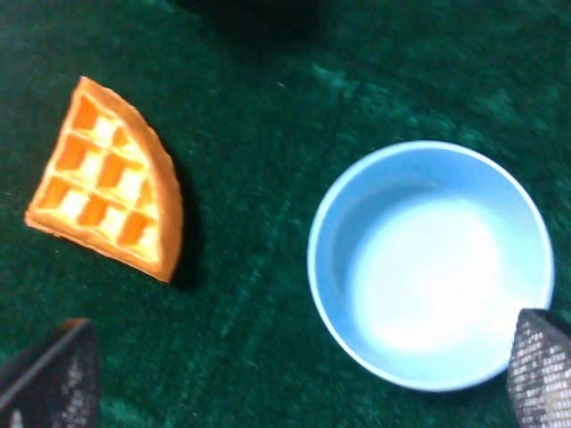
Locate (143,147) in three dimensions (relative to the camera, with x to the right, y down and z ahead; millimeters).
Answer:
(-73, -36, 280)

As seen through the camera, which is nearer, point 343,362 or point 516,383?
point 516,383

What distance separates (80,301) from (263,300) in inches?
4.13

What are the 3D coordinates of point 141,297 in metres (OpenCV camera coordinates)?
(-0.082, 0.046, 0.311)

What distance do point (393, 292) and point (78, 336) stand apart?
219 millimetres

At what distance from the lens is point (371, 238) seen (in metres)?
0.31

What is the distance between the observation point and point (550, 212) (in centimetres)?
31.1

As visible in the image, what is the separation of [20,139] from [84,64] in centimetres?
5.7

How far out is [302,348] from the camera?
0.31 metres

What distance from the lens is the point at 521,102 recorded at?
31.4 cm

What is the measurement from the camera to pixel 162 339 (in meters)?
0.31

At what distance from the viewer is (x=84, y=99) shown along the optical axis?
27.5 cm

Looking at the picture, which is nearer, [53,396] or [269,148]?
[53,396]

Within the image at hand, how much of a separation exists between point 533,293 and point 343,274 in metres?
0.10

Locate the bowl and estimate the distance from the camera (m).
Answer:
(315,259), 0.262 m

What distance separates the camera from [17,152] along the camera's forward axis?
314 millimetres

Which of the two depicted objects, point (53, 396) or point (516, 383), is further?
point (516, 383)

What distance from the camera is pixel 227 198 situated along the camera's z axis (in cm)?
31.2
